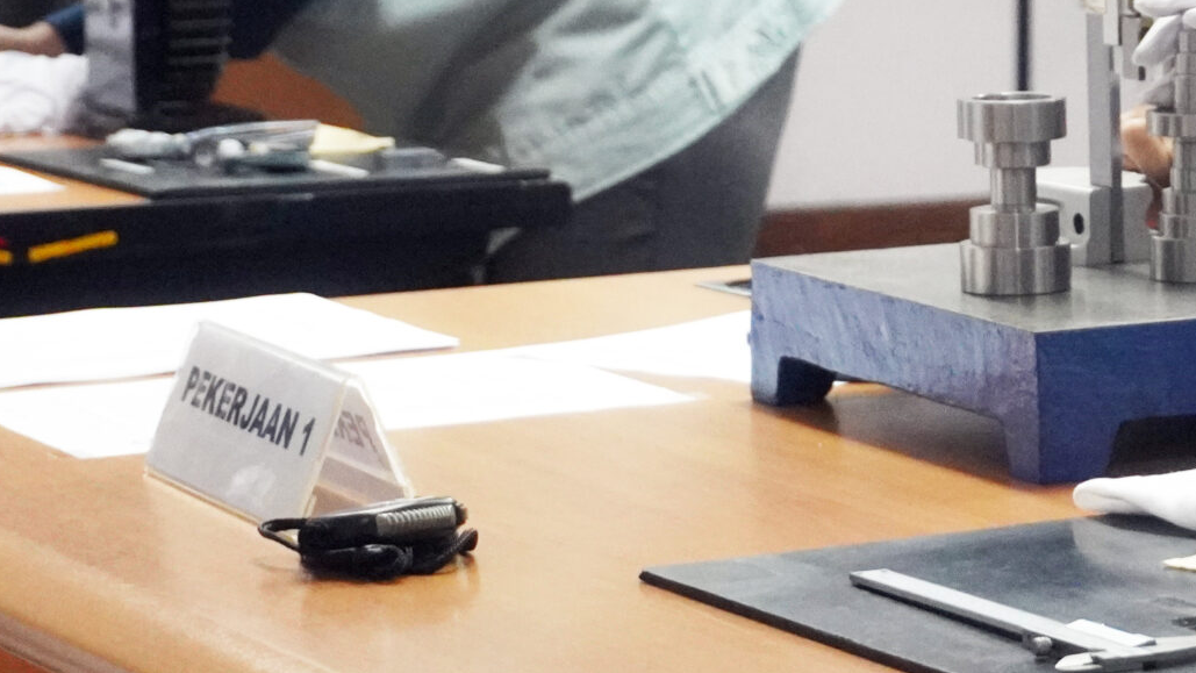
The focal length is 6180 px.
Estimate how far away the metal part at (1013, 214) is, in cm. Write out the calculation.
Edge pixels: (1016, 91), (1018, 296)
Actual size ≈ 9.1 cm
Size in pixels = √((1018 - 1016)² + (296 - 91)²) = 205 px
Depth = focal length × actual size / size in pixels = 6180 × 9.1 / 205 = 274.3 cm
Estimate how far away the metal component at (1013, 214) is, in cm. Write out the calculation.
Edge pixels: (1012, 92), (1016, 296)
Actual size ≈ 9.1 cm
Size in pixels = √((1016 - 1012)² + (296 - 92)²) = 204 px
Depth = focal length × actual size / size in pixels = 6180 × 9.1 / 204 = 275.7 cm
